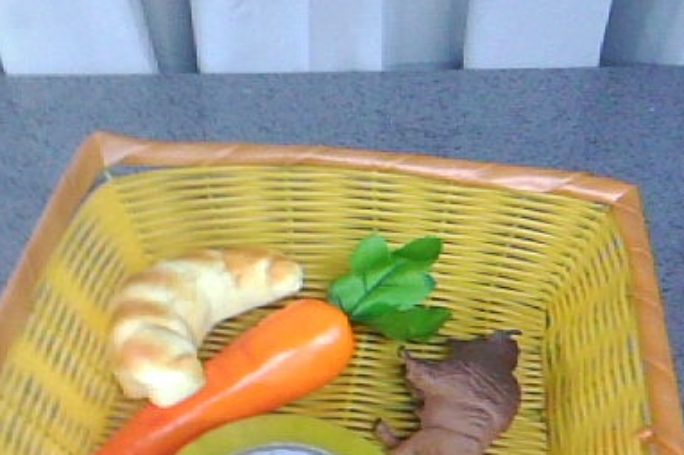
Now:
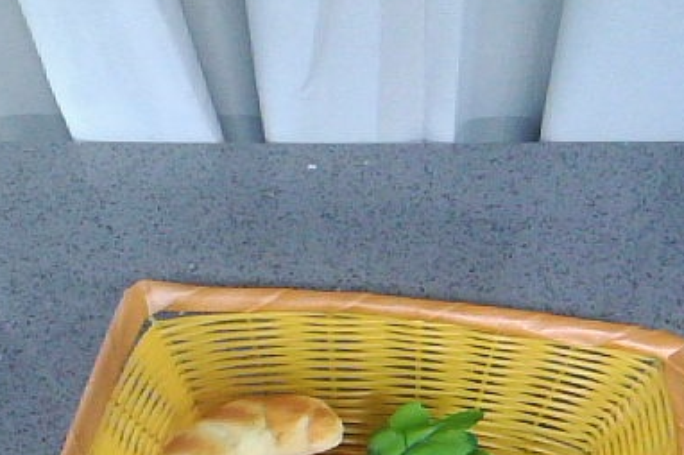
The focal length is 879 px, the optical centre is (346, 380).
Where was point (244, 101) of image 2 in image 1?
[177, 41]
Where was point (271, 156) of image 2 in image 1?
[206, 83]
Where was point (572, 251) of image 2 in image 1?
[503, 151]
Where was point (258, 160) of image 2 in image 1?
[194, 86]
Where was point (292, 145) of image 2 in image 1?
[227, 75]
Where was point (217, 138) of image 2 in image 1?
[153, 69]
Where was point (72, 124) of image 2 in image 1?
[7, 57]
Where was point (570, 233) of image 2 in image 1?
[499, 137]
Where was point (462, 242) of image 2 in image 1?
[399, 146]
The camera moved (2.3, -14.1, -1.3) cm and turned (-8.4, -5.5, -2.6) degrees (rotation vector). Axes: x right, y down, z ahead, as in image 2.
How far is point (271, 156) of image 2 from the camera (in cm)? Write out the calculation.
Same point in image 1: (206, 83)
Lens distortion: small
Corrected for the turn = (206, 83) rotated by (8.4, 5.5, 2.6) degrees = (303, -70)
Parallax in y = -70 − 156 = -226 px
Pixels from centre = -70 − 380 = -450 px
Depth = (focal length × move down − pixels from centre × move ahead) ÷ parallax = (879 × (-14.1) − (-450) × (-1.3)) ÷ (-226) = (-12393.9 − 585) ÷ (-226) = -12978.9 ÷ (-226) = 57.4 cm
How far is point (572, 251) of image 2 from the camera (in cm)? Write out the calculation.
Same point in image 1: (503, 151)
Lens distortion: small
Corrected for the turn = (503, 151) rotated by (8.4, 5.5, 2.6) degrees = (617, 10)
Parallax in y = 10 − 251 = -241 px
Pixels from centre = 10 − 380 = -370 px
Depth = (focal length × move down − pixels from centre × move ahead) ÷ parallax = (879 × (-14.1) − (-370) × (-1.3)) ÷ (-241) = (-12393.9 − 481) ÷ (-241) = -12874.9 ÷ (-241) = 53.4 cm
